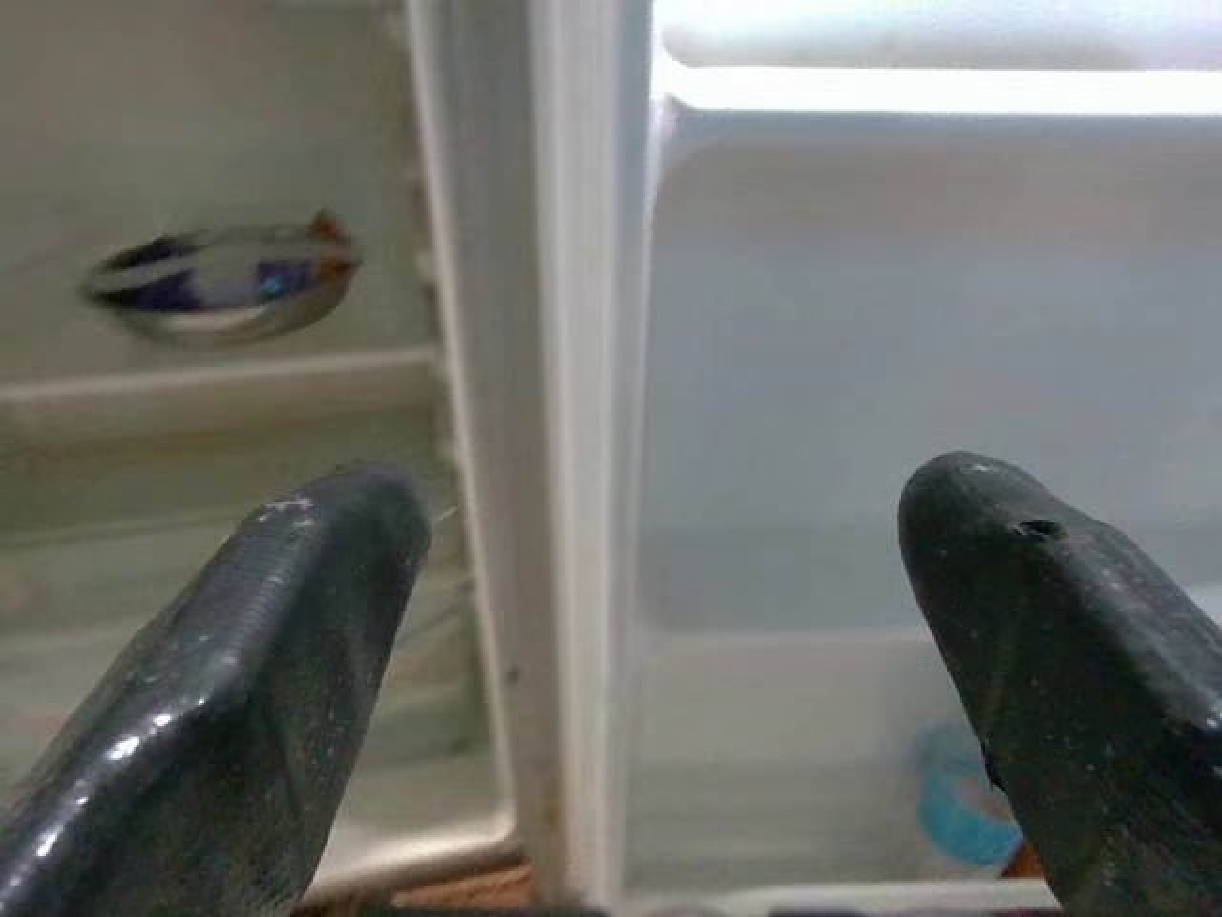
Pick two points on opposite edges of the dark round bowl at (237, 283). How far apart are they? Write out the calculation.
Physical size ≈ 15.4 cm
Edge pixels: (96, 305), (360, 265)
Size in the image = √((360 − 96)² + (305 − 265)²) = 267 px
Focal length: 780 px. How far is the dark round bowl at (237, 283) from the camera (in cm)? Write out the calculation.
Distance = focal length × physical size ÷ size in the image = 780 × 15.4 ÷ 267 = 45.0 cm
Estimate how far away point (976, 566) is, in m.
0.083
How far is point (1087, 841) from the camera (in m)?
0.067
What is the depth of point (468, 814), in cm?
64.4
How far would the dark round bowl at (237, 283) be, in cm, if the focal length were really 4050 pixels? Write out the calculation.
Distance = focal length × physical size ÷ size in the image = 4050 × 15.4 ÷ 267 = 233.6 cm
